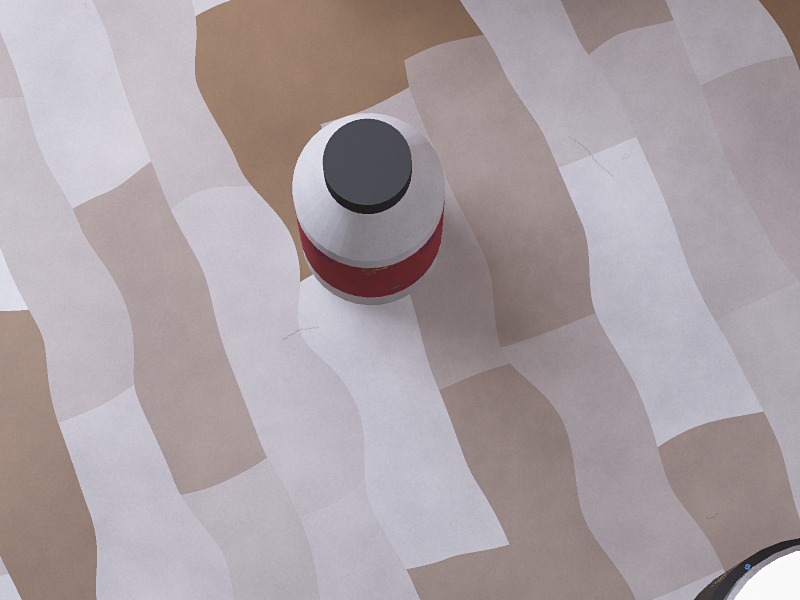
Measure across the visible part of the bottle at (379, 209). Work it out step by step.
Physical size ≈ 5.2 cm
Endpoints: (295, 209), (443, 209)
Size in pixels = 443 - 295 = 148 px
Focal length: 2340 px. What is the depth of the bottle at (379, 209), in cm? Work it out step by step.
Depth = focal length × physical size / size in pixels = 2340 × 5.2 / 148 = 82.2 cm
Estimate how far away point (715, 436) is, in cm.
87.8
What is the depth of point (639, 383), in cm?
88.3
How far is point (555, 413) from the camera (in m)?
0.88
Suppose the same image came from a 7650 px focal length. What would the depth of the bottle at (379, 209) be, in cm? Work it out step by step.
Depth = focal length × physical size / size in pixels = 7650 × 5.2 / 148 = 268.8 cm
